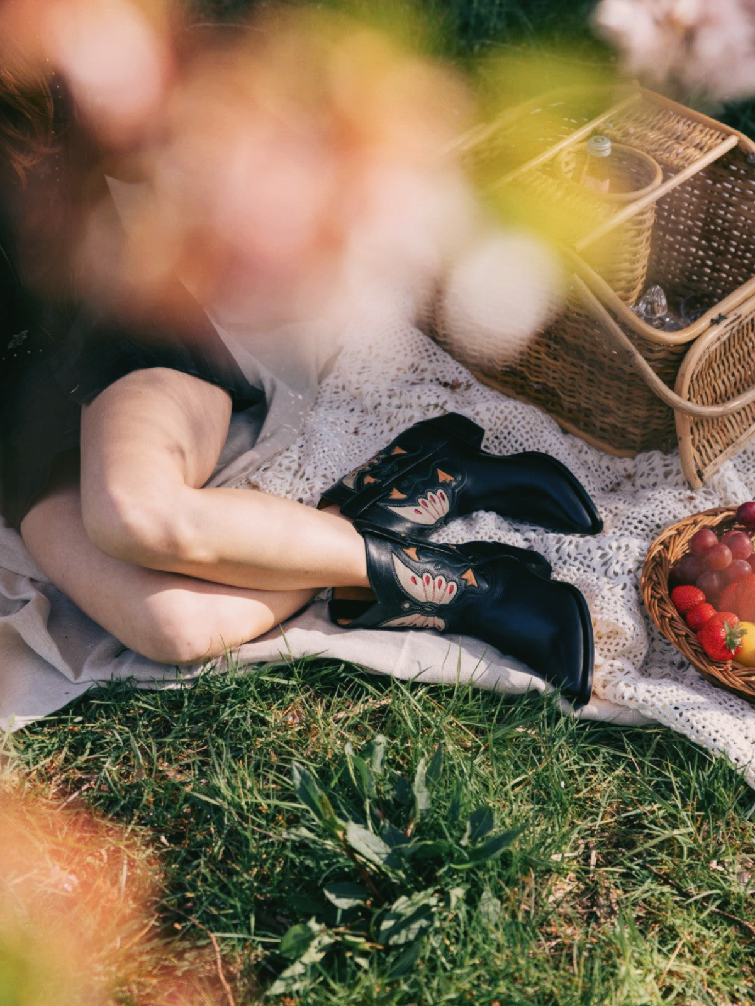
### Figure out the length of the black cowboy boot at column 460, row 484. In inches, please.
11 in.

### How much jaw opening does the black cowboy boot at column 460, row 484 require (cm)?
Around 11 cm across.

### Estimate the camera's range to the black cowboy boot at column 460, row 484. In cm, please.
It's 137 cm away.

